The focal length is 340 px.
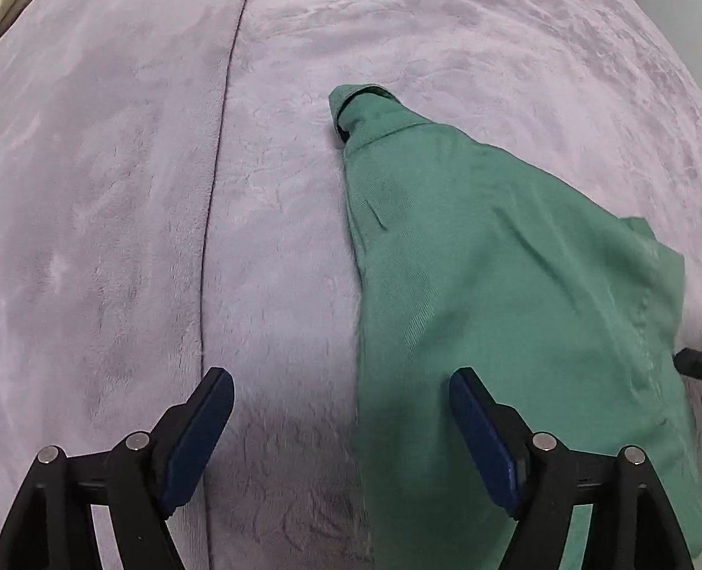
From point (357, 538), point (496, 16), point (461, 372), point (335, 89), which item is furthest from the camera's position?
point (496, 16)

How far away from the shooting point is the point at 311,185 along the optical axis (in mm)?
172

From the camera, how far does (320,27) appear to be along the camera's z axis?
210mm

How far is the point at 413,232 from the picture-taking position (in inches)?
5.52

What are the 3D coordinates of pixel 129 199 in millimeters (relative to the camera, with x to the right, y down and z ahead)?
(-125, -49, 159)

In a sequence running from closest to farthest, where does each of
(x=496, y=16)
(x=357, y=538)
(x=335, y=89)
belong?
1. (x=357, y=538)
2. (x=335, y=89)
3. (x=496, y=16)

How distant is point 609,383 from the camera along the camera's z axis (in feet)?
0.451

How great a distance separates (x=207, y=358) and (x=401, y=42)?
0.828 ft

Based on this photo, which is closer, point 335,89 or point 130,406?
point 130,406

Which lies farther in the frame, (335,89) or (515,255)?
(335,89)

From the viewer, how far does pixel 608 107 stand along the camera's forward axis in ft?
0.750

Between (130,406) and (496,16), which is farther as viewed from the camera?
(496,16)

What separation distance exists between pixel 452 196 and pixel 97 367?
0.195 metres

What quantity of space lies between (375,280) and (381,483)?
0.280ft

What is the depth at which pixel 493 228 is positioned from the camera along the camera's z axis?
144 mm

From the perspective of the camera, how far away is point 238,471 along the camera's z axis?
0.466 ft

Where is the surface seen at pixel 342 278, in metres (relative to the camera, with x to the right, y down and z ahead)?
(-0.004, -0.003, 0.163)

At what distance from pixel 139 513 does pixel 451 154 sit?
0.174 m

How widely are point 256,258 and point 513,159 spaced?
0.461 ft

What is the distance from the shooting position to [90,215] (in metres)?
0.153

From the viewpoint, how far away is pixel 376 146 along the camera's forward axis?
155 mm

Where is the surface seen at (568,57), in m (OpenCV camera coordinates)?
(0.222, -0.227, 0.233)

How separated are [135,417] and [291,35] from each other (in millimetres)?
272
